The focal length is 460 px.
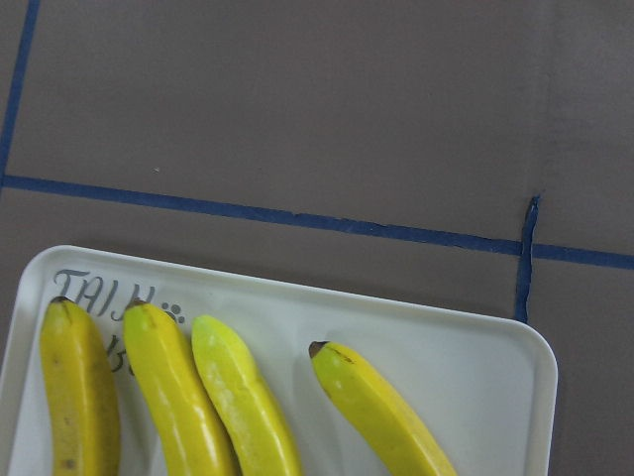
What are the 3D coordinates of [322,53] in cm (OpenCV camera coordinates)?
(0.4, -14.3, 35.1)

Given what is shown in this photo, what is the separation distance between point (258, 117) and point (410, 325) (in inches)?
7.48

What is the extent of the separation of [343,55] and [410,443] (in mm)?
274

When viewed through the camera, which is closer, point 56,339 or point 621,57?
point 56,339

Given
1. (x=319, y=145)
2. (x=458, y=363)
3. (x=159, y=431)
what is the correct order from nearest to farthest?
(x=159, y=431), (x=458, y=363), (x=319, y=145)

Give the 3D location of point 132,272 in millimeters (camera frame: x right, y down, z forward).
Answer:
(-137, 23, 341)

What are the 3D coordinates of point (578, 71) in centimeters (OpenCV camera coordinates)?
(18.9, -12.3, 33.4)

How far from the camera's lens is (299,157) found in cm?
34.3

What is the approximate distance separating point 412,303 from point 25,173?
0.312 m

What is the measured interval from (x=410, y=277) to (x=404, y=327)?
0.117ft

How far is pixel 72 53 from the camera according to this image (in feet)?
1.203

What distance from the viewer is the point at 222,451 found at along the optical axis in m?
0.292

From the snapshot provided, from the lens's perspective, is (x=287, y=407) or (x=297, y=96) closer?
(x=287, y=407)

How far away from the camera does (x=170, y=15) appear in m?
0.364

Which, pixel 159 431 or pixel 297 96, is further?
pixel 297 96

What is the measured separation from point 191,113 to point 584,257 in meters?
0.305

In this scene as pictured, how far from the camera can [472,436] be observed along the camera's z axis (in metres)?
0.310

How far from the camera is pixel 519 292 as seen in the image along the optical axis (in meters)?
0.321

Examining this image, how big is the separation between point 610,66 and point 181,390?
1.229ft

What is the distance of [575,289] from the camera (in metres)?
0.318

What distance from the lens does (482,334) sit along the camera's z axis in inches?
12.41

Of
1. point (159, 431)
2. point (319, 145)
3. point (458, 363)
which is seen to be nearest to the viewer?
point (159, 431)

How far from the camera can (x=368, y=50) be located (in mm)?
348
